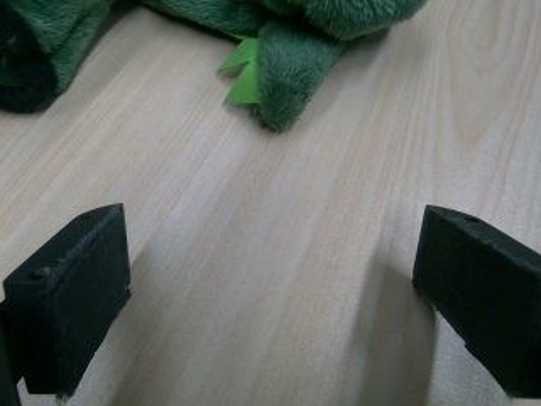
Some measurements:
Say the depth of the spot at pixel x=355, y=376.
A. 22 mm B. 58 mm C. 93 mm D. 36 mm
C
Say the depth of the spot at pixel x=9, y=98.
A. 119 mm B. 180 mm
A
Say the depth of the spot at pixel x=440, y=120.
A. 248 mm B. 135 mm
B
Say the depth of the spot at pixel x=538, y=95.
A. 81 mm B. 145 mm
B
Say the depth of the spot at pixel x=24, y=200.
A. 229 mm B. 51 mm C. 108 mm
C
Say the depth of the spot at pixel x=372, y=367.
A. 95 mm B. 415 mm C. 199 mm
A
